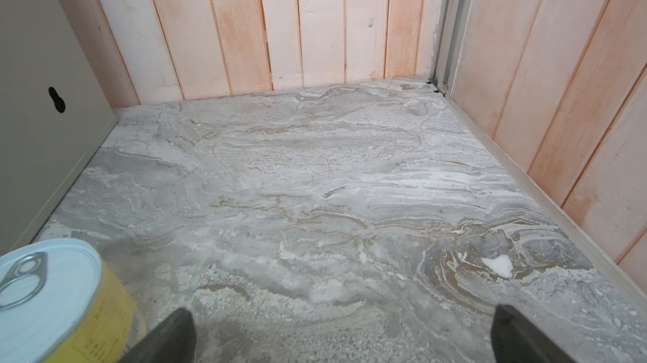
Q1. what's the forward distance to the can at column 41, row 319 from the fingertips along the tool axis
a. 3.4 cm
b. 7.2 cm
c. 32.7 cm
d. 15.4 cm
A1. a

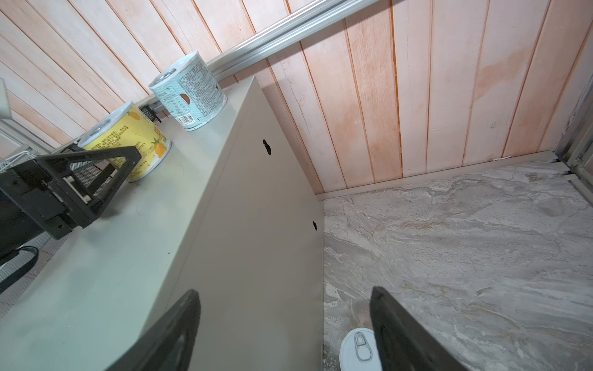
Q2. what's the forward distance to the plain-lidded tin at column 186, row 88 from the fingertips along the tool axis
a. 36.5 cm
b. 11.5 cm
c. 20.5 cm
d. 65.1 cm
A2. c

